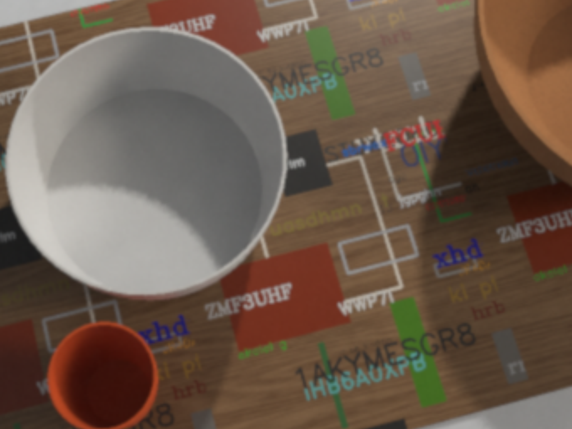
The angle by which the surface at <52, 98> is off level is 82°.
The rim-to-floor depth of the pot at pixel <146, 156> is 6.6cm.
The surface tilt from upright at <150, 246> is 90°.
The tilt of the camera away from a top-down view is 15°.
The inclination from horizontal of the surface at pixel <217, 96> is 77°.
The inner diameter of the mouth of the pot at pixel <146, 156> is 15.3cm.
